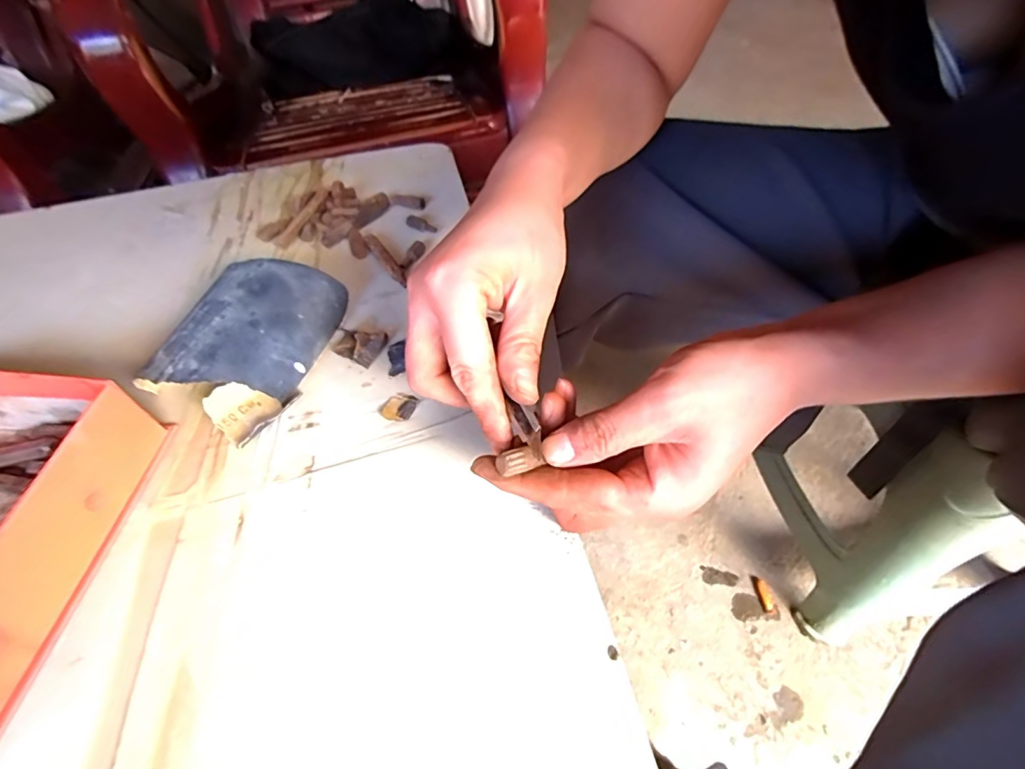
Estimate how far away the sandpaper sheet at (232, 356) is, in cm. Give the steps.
Edges: (332, 277), (213, 423)
Physical span ≈ 12.7 cm
Apparent span = √((332 − 213)² + (423 − 277)²) = 188 px
Focal length ≈ 490 px
Distance from the camera = focal length × physical span / apparent span = 490 × 12.7 / 188 = 33.1 cm
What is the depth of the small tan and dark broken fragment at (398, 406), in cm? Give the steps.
Edges: (379, 408), (416, 407)
Physical span ≈ 2.3 cm
Apparent span = √((416 − 379)² + (408 − 407)²) = 37 px
Distance from the camera = focal length × physical span / apparent span = 490 × 2.3 / 37 = 30.5 cm
